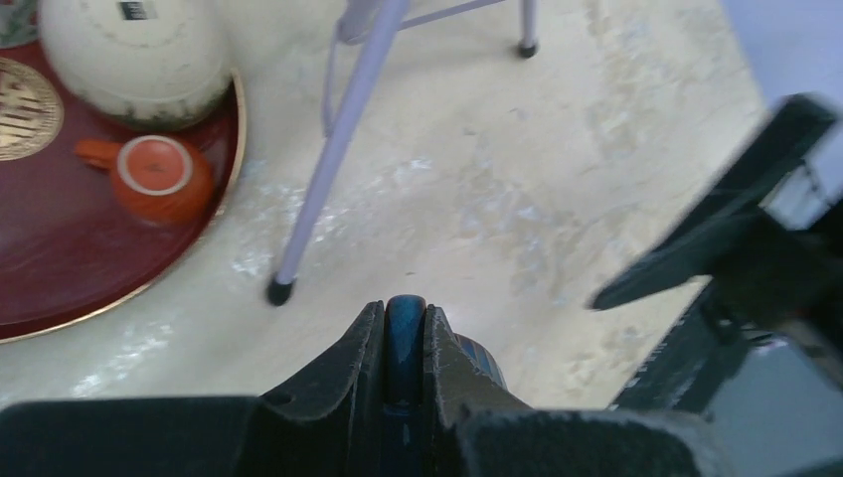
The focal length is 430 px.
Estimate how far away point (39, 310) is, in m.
0.275
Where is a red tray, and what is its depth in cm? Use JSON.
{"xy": [83, 255], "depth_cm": 28.8}
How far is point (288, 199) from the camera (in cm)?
35.4
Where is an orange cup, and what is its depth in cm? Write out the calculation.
Pixel: (156, 166)
Edge pixels: (144, 136), (144, 219)
Span in the image = 219 - 136 = 83 px
Physical span: about 5.5 cm
Distance = focal length * physical span / span in the image = 430 * 5.5 / 83 = 28.5 cm
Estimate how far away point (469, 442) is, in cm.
3.1
